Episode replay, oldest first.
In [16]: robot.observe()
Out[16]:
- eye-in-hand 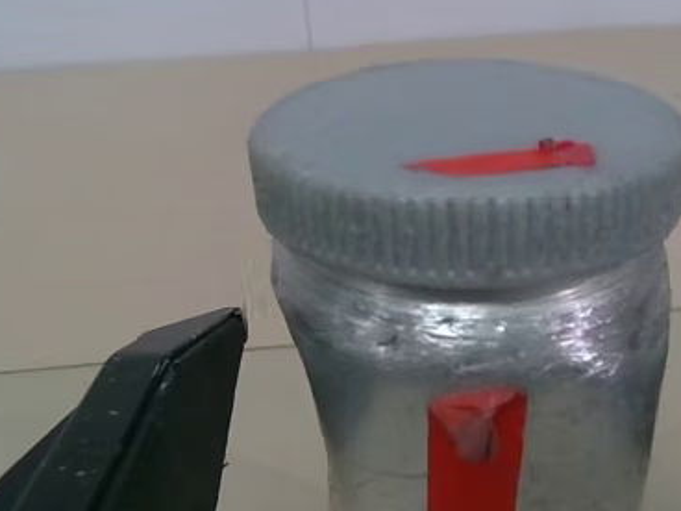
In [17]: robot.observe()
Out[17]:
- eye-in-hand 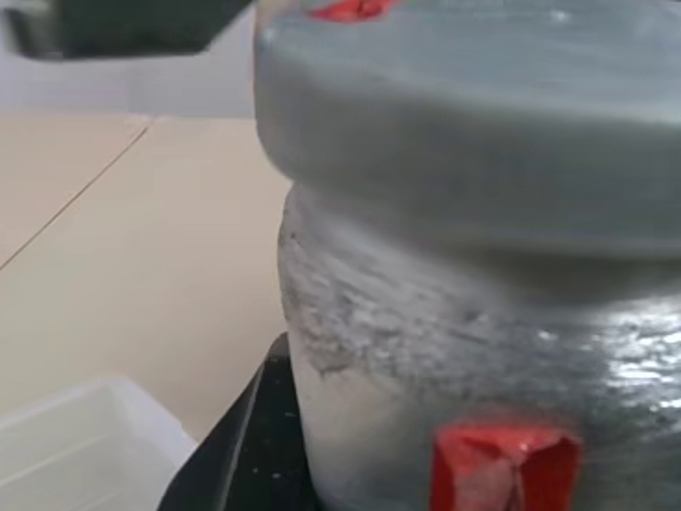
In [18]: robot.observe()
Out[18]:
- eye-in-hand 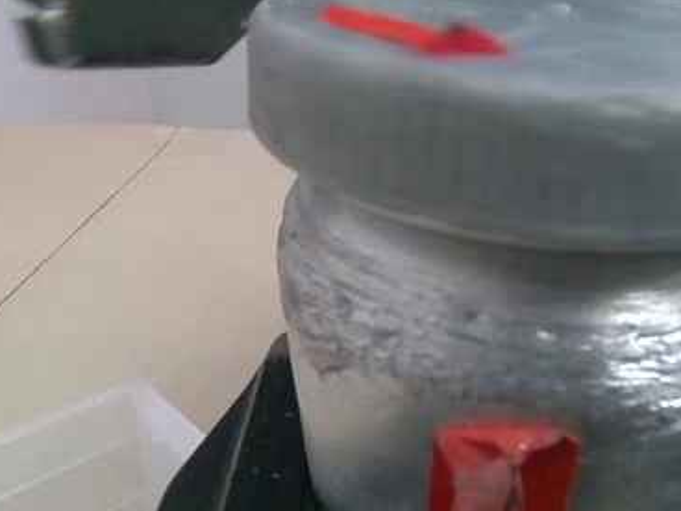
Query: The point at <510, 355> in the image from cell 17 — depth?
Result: It's 53 mm away.
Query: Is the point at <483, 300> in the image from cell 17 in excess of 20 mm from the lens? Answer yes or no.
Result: Yes
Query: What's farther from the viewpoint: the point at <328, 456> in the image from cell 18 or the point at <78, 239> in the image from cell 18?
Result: That's the point at <78, 239> in the image from cell 18.
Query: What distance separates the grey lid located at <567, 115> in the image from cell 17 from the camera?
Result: About 49 mm.
